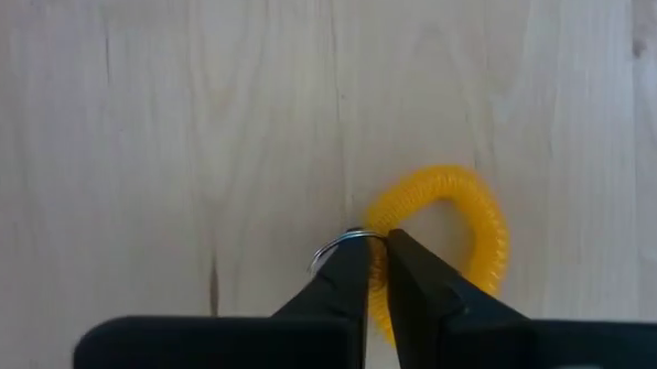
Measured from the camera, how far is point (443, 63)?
0.303 ft

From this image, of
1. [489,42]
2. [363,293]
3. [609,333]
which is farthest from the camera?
[489,42]

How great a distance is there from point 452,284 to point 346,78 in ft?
0.18

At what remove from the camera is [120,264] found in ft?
0.32

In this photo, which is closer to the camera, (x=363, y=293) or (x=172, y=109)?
(x=363, y=293)

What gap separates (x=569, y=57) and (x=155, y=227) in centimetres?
12.1

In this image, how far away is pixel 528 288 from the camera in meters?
0.10

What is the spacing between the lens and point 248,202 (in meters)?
0.10

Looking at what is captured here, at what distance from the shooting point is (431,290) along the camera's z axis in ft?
0.22

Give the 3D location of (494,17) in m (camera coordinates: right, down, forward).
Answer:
(0.044, -0.044, 0.092)

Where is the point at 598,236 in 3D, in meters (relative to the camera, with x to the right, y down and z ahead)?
(0.077, 0.015, 0.098)

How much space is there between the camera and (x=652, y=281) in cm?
10.0

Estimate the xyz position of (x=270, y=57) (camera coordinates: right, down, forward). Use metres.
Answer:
(-0.015, -0.033, 0.093)

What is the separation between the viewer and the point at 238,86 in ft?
0.31

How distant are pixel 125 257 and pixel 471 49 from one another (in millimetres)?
108

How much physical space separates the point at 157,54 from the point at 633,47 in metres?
0.13

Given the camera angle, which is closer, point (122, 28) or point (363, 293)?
point (363, 293)

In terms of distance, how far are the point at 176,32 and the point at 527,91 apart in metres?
0.09

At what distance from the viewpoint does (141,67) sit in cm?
9.3

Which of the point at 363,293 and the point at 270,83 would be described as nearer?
the point at 363,293

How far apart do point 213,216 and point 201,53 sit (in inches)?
1.67

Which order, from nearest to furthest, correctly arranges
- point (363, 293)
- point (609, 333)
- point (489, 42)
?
point (609, 333) < point (363, 293) < point (489, 42)

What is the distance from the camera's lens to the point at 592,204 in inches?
3.82
